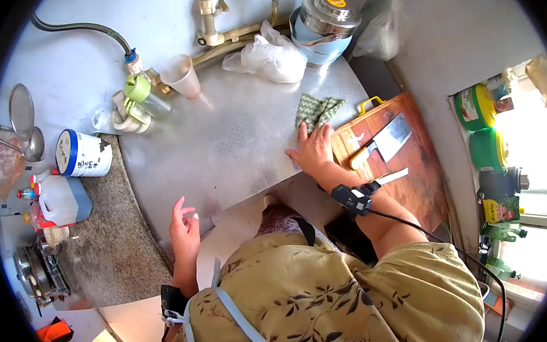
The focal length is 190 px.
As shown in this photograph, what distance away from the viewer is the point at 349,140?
1.611 feet

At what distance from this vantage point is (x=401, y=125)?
50.7 centimetres

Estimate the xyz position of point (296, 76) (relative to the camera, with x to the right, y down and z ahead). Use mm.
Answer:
(63, -265, 484)

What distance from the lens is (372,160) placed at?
498 mm

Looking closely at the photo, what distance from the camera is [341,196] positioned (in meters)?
0.314

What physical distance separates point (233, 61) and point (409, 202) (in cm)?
72.2

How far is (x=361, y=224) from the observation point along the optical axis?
33.2 centimetres

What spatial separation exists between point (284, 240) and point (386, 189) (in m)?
0.357

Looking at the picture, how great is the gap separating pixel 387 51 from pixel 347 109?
24.1 cm

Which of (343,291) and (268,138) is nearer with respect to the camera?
(343,291)

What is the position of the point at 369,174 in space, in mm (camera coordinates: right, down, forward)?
(274, 11, 501)

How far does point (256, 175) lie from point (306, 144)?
0.153 m

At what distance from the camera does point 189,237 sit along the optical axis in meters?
0.337

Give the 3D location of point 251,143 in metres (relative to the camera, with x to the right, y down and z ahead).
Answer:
(-0.059, -0.073, 0.499)

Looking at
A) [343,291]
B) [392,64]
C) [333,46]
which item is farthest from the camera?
[392,64]

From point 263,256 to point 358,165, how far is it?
359 millimetres

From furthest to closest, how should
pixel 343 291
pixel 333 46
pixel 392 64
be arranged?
pixel 392 64 → pixel 333 46 → pixel 343 291

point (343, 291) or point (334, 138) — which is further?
point (334, 138)

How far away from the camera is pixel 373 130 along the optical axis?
19.49 inches

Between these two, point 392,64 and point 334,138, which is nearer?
point 334,138

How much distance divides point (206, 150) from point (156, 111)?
0.217 metres

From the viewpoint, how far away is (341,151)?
0.489 meters

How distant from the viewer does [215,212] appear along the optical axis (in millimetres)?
506
